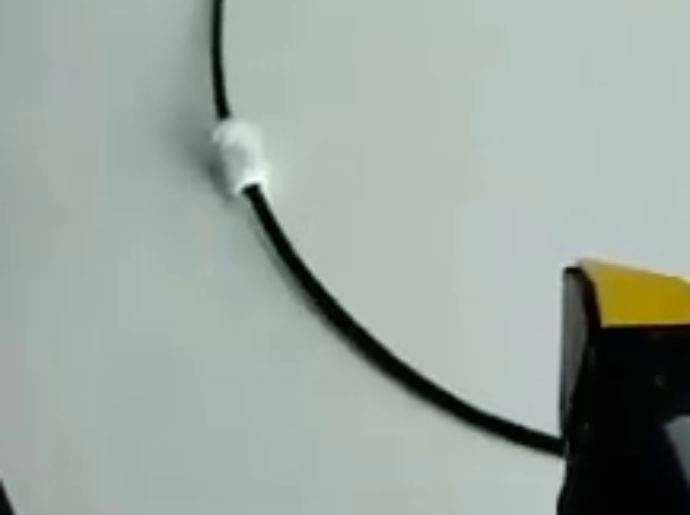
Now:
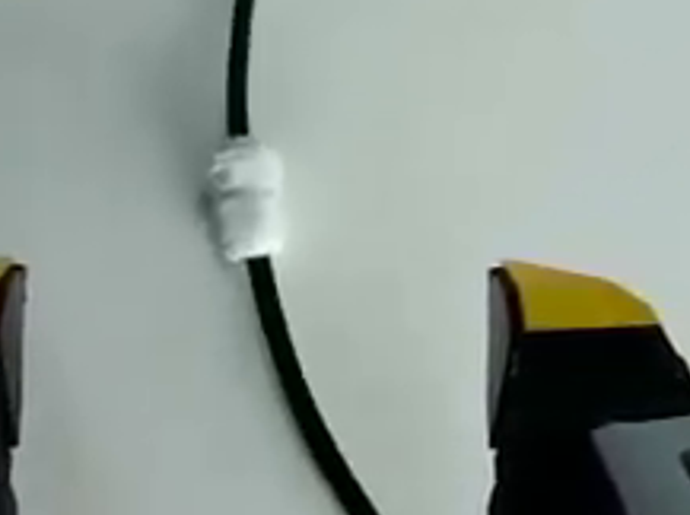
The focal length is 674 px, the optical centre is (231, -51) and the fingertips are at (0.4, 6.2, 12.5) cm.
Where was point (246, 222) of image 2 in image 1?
[238, 161]
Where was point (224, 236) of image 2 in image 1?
[225, 175]
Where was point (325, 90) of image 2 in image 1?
[292, 94]
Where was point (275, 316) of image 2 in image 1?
[268, 220]
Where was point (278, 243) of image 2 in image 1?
[263, 177]
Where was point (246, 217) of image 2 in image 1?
[238, 158]
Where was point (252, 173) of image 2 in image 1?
[237, 136]
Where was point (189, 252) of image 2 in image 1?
[199, 202]
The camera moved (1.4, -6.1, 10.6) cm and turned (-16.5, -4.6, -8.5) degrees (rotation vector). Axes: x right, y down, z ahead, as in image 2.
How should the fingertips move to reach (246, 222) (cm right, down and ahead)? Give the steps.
Match in image 1: (238, 161)
Lens distortion: noticeable, but triangulation still works here
Corrected for the turn = (238, 161) rotated by (16.5, 4.6, 8.5) degrees = (275, -36)
Parallax in y = -36 - 222 = -258 px
Pixels from centre = -36 - (-51) = 15 px
Depth = (focal length × move down - pixels from centre × move ahead) / parallax = (674 × (-6.1) - 15 × 10.6) / (-258) = (-4111.4 - 159) / (-258) = -4270.4 / (-258) = 16.6 cm
Right of the camera ≈ 0.4 cm
Down from the camera ≈ 7.1 cm
Offset = (right, down, depth) - fingertips = (0.4, 7.1, 16.6) - (0.4, 6.2, 12.5) = (0.0, 0.9, 4.1) cm
Between the fingers? no
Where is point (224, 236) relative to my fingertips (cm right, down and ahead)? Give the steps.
Match in image 1: (225, 175)
Lens distortion: noticeable, but triangulation still works here
Corrected for the turn = (225, 175) rotated by (16.5, 4.6, 8.5) degrees = (261, -26)
Parallax in y = -26 - 236 = -262 px
Pixels from centre = -26 - (-51) = 25 px
Depth = (focal length × move down - pixels from centre × move ahead) / parallax = (674 × (-6.1) - 25 × 10.6) / (-262) = (-4111.4 - 265) / (-262) = -4376.4 / (-262) = 16.7 cm
Right of the camera ≈ -0.2 cm
Down from the camera ≈ 7.6 cm
Offset = (right, down, depth) - fingertips = (-0.2, 7.6, 16.7) - (0.4, 6.2, 12.5) = (-0.6, 1.4, 4.2) cm
Between the fingers? no
